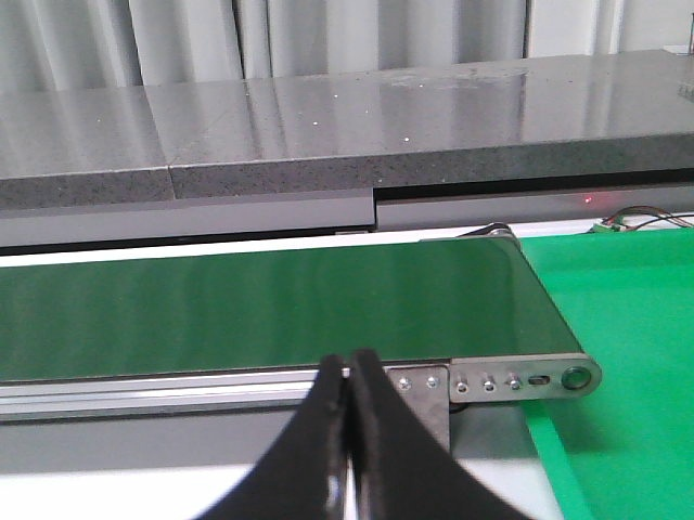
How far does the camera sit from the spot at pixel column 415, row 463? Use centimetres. About 7.2 cm.
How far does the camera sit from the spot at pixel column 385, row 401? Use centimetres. About 9.0 cm.
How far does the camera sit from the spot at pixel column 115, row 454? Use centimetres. About 34.2 cm.
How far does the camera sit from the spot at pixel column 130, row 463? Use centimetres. About 33.4 cm.
